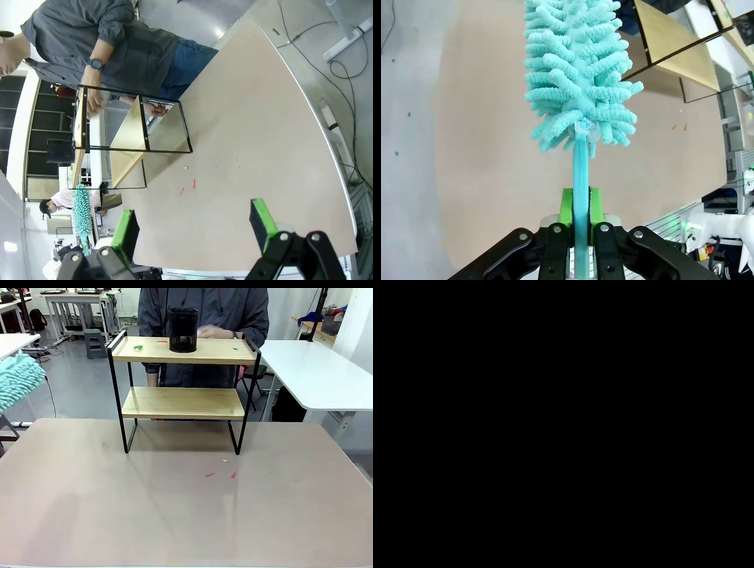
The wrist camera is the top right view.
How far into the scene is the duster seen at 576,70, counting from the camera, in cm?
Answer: 11.2 cm.
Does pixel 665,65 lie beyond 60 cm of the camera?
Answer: No.
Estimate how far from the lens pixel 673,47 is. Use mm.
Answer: 461 mm.
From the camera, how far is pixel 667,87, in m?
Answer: 0.687 m.
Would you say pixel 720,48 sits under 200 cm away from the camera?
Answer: Yes.
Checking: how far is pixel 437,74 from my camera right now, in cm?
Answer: 35.5 cm.
